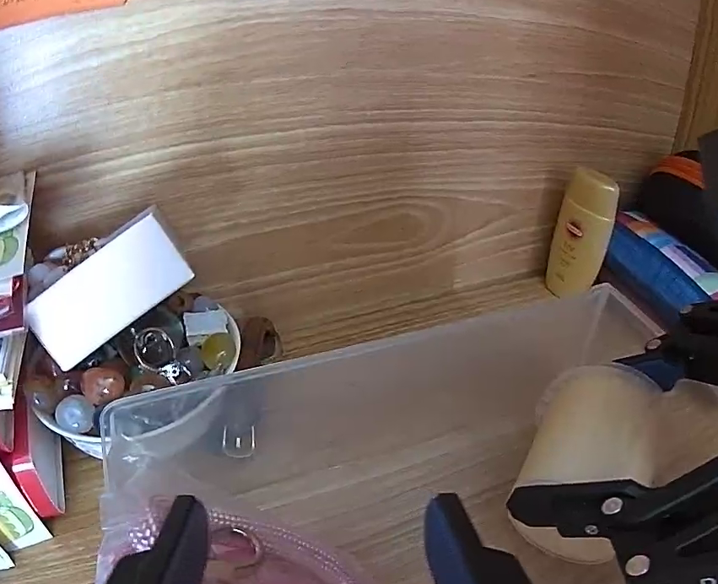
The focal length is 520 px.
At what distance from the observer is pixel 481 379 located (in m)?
0.253

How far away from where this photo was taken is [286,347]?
32.3 centimetres

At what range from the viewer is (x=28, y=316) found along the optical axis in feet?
0.596

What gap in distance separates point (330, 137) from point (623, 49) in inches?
9.75

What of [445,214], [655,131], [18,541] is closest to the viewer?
[18,541]

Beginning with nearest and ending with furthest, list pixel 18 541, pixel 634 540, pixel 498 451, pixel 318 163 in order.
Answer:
pixel 634 540 < pixel 18 541 < pixel 498 451 < pixel 318 163

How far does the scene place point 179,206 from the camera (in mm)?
264

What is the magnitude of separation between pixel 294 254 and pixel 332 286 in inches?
1.46

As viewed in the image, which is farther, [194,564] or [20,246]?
[20,246]

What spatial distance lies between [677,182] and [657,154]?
0.071 metres

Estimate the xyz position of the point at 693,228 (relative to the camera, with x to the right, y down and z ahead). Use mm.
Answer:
(255, -59, 337)

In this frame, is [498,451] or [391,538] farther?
[498,451]

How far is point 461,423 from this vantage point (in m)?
0.268

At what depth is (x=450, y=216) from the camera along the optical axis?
1.146ft

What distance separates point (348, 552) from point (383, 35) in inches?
10.36

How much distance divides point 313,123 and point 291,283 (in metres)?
0.100

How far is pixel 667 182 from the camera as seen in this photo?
358mm

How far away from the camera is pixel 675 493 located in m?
0.126

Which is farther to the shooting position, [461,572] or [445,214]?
[445,214]

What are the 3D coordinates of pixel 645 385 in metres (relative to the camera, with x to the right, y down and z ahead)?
(0.121, 0.034, 0.192)

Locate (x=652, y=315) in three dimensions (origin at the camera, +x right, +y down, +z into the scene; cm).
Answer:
(21.7, 0.9, 34.0)

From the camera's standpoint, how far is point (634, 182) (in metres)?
0.411

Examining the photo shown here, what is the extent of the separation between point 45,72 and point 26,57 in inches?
0.49
